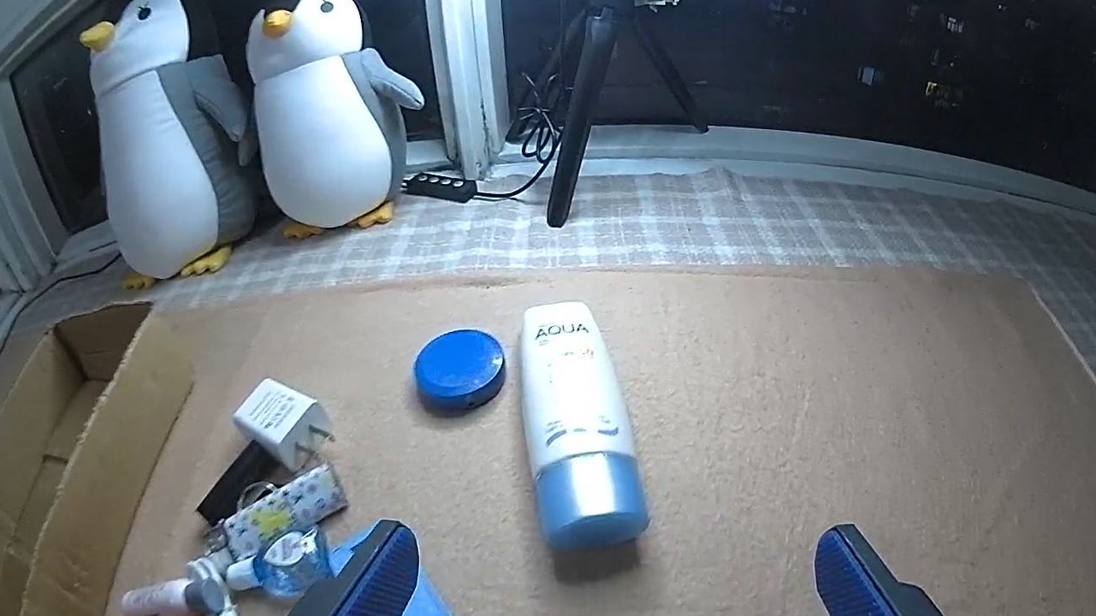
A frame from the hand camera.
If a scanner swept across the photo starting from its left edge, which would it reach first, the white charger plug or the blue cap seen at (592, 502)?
the white charger plug
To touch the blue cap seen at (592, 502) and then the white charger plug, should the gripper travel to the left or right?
left
